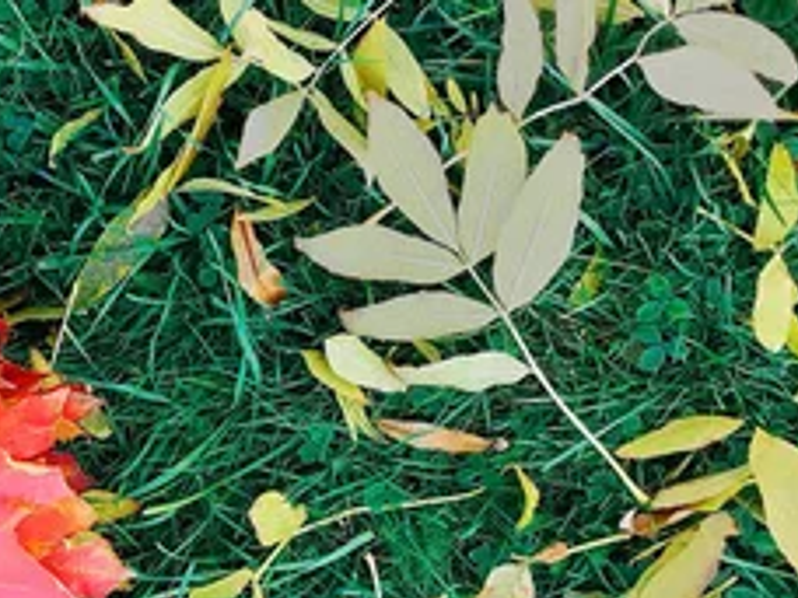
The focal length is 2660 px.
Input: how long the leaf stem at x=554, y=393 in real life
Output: 0.110 meters
